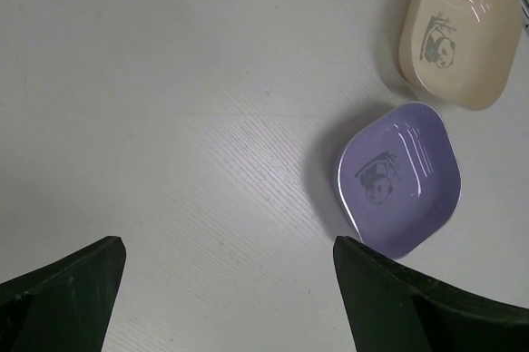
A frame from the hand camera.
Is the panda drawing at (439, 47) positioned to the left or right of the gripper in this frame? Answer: Right
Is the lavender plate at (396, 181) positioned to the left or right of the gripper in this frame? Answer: Right
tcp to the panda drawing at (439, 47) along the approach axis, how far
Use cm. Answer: 29.8cm
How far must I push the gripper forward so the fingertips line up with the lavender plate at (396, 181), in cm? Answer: 18.4cm
